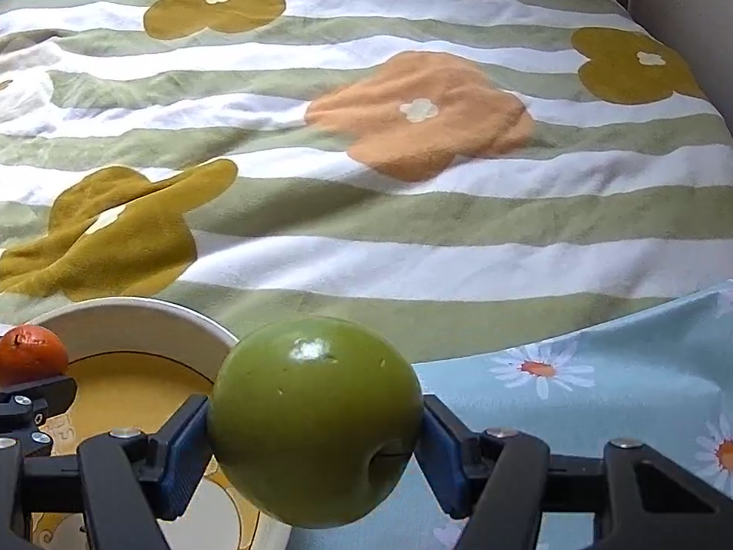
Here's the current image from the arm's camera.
Input: Picture this frame reflected across its horizontal center line. On which side of the tangerine at x=30, y=356, right or left, does the green apple land?
(A) left (B) right
Output: B
Input: If a cursor that belongs on the tangerine at x=30, y=356 sat on the green apple instead, which way would it be off, left or right?
(A) left (B) right
Output: B
Input: Pulled directly away from the camera, would the green apple lead the way ahead of the tangerine at x=30, y=356?
(A) no (B) yes
Output: A
Input: To get the tangerine at x=30, y=356 sharp after focusing on the green apple, would the focus have to move closer in?
(A) yes (B) no
Output: B
